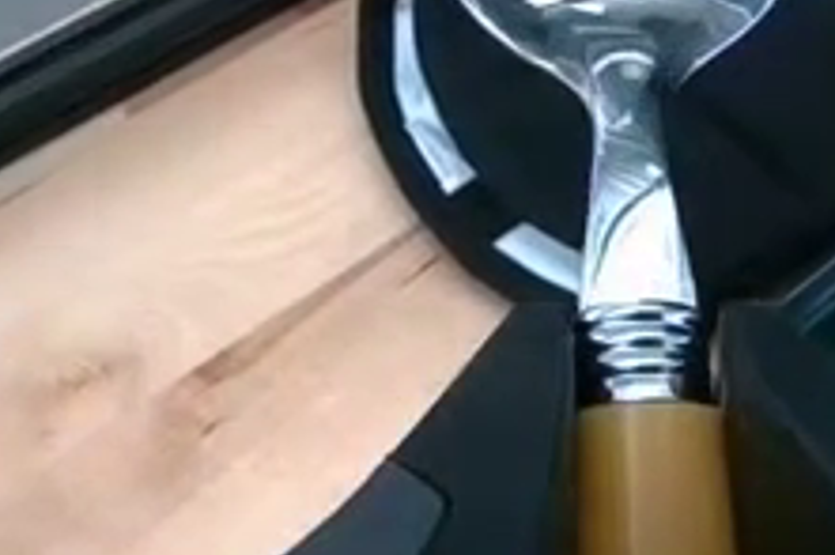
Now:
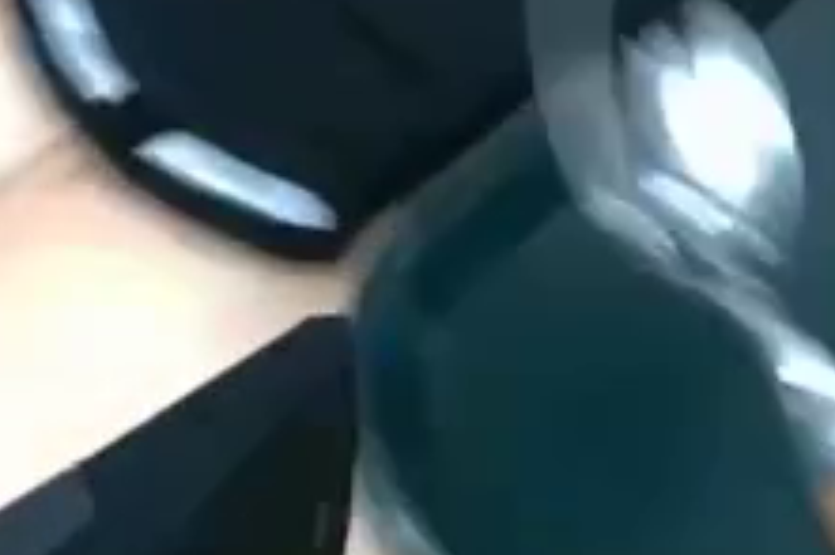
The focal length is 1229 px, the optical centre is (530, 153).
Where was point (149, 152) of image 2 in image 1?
[504, 245]
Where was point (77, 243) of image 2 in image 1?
[422, 337]
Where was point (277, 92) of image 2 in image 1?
hidden
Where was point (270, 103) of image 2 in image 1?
hidden
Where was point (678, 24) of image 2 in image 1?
moved
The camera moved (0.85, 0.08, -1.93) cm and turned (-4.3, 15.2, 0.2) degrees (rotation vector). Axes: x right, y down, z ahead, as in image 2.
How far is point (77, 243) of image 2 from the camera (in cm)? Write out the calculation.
In image 1: (422, 337)
Lens distortion: small
Corrected for the turn = (422, 337) rotated by (4.3, -15.2, -0.2) degrees = (80, 252)
Parallax in y = 252 − 243 = 9 px, too small to triangulate
Depth by eye ≈ 30.9 cm
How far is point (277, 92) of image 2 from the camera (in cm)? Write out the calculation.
In image 1: hidden, so can't triangulate
Depth by eye ≈ 31.6 cm
